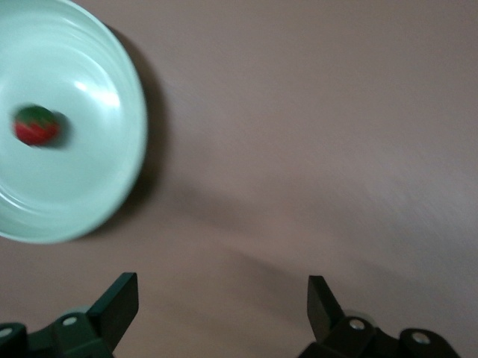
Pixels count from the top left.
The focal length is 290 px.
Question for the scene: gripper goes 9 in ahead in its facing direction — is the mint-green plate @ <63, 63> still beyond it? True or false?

false

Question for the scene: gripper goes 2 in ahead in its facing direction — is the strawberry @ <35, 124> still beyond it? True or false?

true

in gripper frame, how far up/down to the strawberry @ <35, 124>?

up by 4.0 in

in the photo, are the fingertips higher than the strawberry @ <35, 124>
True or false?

false

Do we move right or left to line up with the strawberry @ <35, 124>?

left

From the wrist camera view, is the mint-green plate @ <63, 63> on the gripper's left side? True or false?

true

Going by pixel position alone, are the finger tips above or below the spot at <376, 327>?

above

